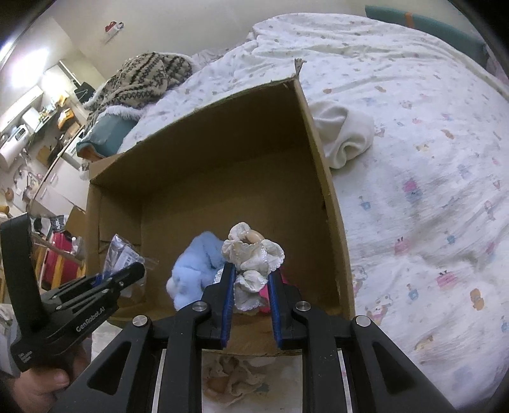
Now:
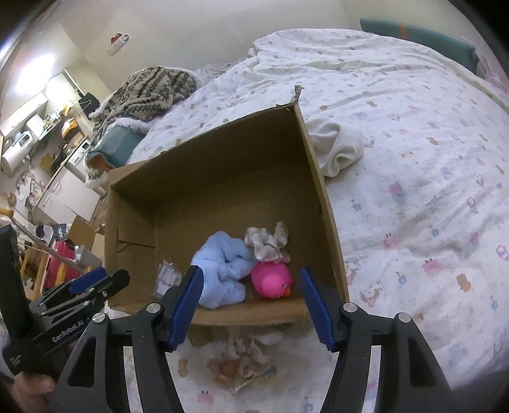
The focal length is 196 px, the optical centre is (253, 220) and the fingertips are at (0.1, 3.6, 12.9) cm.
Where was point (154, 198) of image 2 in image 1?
[139, 191]
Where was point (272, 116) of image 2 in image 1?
[267, 94]
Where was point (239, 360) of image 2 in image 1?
[228, 377]
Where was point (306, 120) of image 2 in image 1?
[309, 103]
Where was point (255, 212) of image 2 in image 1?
[249, 208]
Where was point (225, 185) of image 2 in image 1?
[215, 176]
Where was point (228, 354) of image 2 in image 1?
[215, 371]
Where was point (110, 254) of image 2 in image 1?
[91, 255]
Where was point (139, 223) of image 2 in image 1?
[123, 220]
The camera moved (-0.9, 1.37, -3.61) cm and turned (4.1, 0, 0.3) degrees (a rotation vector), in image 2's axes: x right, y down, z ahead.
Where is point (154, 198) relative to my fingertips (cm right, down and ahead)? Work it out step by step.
In image 1: (139, 191)
Lens distortion: too large to triangulate
Depth ≈ 30.0 cm
Right of the camera ≈ -16.7 cm
Down from the camera ≈ -3.8 cm
From the fingertips = (right, down, depth) − fingertips = (-16.7, -3.8, 30.0) − (0.1, 3.6, 12.9) = (-16.8, -7.4, 17.1) cm
Between the fingers? no
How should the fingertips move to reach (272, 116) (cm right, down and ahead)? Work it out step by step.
In image 1: (267, 94)
Lens distortion: too large to triangulate
Depth ≈ 17.0 cm
Right of the camera ≈ 1.9 cm
Down from the camera ≈ -10.1 cm
From the fingertips = (right, down, depth) − fingertips = (1.9, -10.1, 17.0) − (0.1, 3.6, 12.9) = (1.8, -13.7, 4.1) cm
Between the fingers? no
